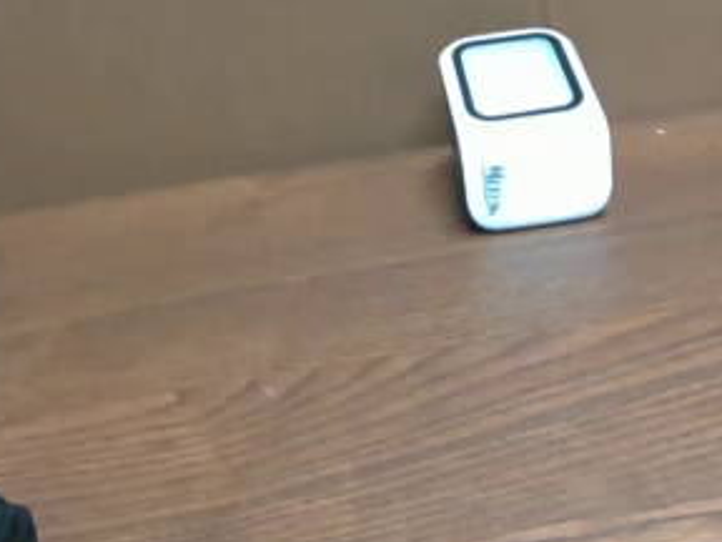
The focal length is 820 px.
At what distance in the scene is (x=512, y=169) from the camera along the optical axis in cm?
47.5

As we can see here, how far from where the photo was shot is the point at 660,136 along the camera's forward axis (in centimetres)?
58.3

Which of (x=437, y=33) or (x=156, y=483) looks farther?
(x=437, y=33)

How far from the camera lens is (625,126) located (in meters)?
0.604

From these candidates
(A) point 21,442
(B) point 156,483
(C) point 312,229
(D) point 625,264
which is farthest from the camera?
(C) point 312,229

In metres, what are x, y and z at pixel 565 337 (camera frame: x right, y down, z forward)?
(0.102, 0.033, 0.399)

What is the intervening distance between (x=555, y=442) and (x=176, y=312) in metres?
0.236

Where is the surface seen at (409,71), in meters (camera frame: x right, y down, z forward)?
(0.038, -0.150, 0.609)

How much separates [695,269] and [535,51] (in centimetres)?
18.1

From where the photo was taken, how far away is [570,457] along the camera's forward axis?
13.00 inches

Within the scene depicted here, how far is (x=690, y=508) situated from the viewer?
0.984 feet

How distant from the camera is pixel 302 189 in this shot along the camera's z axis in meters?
0.595

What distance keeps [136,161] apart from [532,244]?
330mm

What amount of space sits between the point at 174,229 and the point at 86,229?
0.228 ft

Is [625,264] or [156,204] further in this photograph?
[156,204]

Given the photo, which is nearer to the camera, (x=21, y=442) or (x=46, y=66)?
(x=21, y=442)

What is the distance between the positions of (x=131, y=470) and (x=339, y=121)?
0.343 m

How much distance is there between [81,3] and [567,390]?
1.434ft

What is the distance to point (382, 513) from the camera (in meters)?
0.322

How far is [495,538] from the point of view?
0.303 m

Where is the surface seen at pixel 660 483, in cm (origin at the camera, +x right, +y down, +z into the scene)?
(11.7, 8.3, 31.2)

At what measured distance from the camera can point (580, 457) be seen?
329 mm

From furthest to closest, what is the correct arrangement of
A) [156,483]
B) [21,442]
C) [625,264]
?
1. [625,264]
2. [21,442]
3. [156,483]
